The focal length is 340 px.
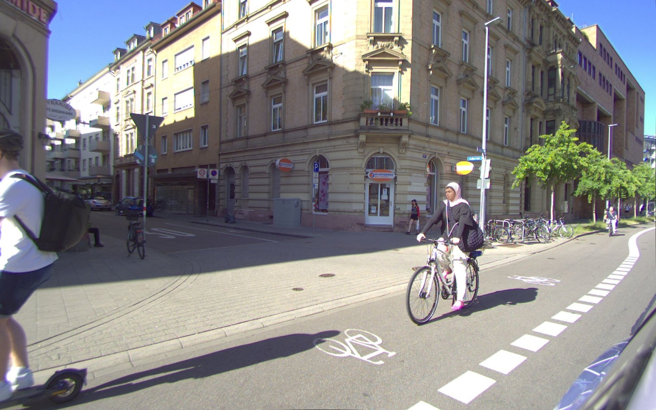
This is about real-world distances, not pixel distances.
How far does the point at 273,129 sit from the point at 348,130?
586 cm

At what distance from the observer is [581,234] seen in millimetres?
18458

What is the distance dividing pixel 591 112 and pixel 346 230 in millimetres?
38803

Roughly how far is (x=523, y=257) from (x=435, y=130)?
893 centimetres

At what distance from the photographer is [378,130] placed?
15.2 meters

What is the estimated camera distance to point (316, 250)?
34.1 ft

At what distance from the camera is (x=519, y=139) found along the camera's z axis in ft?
79.7

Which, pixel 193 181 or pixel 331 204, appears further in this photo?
pixel 193 181

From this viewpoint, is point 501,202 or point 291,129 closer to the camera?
point 291,129

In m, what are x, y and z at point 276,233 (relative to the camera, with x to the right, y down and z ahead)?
(-2.26, 1.51, 16.18)

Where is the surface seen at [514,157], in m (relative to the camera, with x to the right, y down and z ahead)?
(13.10, -2.88, 23.30)

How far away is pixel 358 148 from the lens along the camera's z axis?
634 inches

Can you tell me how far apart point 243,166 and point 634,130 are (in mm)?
60546

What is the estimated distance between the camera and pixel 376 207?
19459 millimetres

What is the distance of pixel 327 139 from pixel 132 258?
1102cm

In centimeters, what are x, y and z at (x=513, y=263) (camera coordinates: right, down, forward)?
(497, 158, 891)

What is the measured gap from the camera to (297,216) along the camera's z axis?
18.1 m

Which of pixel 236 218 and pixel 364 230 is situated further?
pixel 236 218

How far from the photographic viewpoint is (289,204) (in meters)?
18.2

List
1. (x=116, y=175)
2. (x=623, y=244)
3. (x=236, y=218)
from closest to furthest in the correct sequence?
1. (x=623, y=244)
2. (x=236, y=218)
3. (x=116, y=175)

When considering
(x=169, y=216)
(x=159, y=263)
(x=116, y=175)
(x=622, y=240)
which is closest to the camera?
(x=159, y=263)

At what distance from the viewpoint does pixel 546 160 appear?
63.7ft

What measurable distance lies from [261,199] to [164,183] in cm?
1546
